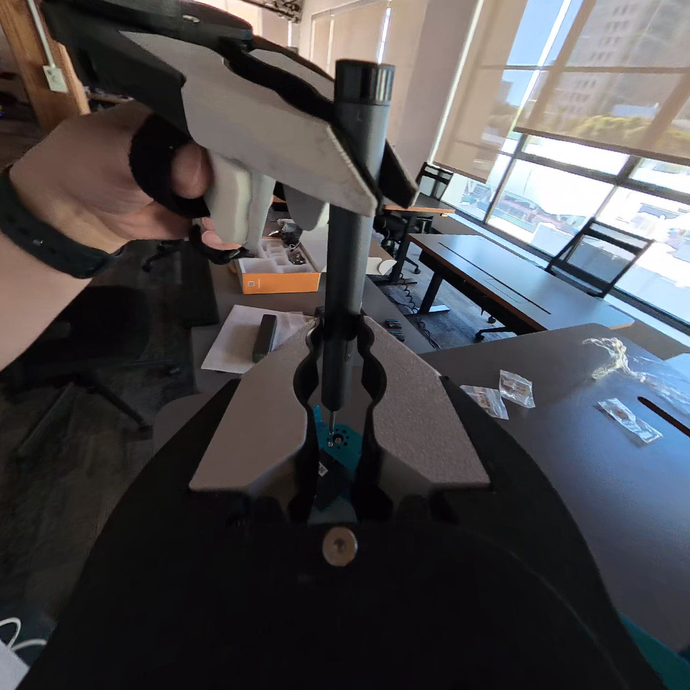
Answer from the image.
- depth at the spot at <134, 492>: 62 millimetres
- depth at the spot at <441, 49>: 3894 millimetres
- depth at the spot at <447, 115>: 4100 millimetres
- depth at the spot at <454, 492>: 62 millimetres
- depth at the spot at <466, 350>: 421 millimetres
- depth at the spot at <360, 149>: 86 millimetres
